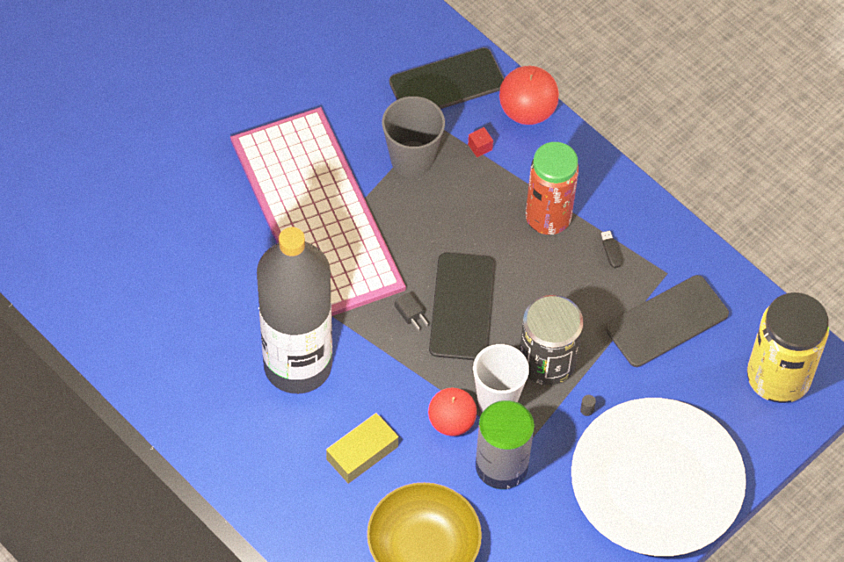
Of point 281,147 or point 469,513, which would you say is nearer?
point 469,513

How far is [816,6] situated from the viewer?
420.6 cm

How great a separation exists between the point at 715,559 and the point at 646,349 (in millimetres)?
729

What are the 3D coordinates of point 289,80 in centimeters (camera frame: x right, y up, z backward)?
(-18.1, 27.4, -325.8)

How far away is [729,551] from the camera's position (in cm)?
368.1

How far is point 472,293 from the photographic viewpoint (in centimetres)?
308.6

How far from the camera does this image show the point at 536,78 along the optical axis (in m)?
3.180

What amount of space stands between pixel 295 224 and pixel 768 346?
2.103 feet

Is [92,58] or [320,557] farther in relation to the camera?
[92,58]

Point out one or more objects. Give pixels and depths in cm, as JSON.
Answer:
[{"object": "plug", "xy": [410, 309], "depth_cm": 305.9}, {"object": "jar", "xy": [551, 188], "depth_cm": 303.8}]

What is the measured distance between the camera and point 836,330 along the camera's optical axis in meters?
3.880

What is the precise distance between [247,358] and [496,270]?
347 millimetres

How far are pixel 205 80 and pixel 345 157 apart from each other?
22.9cm

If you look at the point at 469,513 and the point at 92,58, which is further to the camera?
the point at 92,58

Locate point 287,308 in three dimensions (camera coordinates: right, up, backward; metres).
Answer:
(-0.160, -0.033, -2.827)

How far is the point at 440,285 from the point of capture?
10.141 feet

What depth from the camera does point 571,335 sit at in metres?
2.943

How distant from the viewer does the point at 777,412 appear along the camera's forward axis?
3.021m
